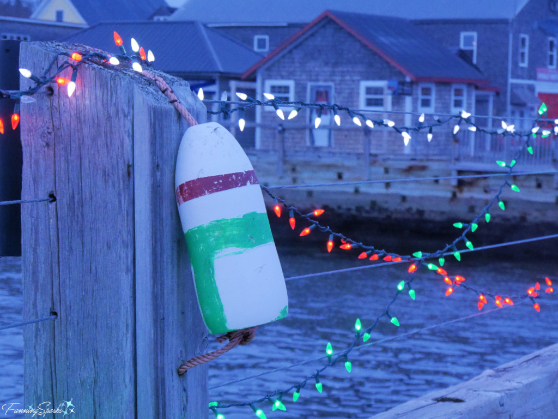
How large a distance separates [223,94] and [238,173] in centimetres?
68

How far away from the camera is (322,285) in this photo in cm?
1244

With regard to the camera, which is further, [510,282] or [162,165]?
[510,282]

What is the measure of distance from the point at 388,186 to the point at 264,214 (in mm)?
14908

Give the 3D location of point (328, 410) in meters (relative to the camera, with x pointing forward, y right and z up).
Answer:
(7.06, 0.47, -1.93)

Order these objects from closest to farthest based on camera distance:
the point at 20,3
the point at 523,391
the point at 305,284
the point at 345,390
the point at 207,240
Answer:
the point at 207,240 < the point at 523,391 < the point at 345,390 < the point at 305,284 < the point at 20,3

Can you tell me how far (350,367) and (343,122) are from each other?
68.0 feet

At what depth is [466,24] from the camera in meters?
29.9

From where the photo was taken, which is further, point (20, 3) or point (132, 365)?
point (20, 3)

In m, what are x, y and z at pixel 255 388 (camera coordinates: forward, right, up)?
(7.64, -0.24, -1.86)

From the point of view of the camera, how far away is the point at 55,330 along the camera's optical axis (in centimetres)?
175

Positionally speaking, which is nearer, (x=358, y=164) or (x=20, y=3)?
(x=358, y=164)

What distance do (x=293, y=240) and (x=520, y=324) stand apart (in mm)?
8097

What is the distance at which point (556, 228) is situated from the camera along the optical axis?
14.7m

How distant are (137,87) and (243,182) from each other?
0.33 metres

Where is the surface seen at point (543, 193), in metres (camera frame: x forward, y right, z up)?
(14.14, 5.09, 0.31)

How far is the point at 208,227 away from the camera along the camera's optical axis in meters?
1.69

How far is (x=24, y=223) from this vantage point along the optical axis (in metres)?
1.76

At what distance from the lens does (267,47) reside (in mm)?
32500

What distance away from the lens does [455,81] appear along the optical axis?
2362 cm

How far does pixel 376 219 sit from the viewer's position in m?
17.0

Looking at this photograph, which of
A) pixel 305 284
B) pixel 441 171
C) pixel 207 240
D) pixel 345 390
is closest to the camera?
pixel 207 240

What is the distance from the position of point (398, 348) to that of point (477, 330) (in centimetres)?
142
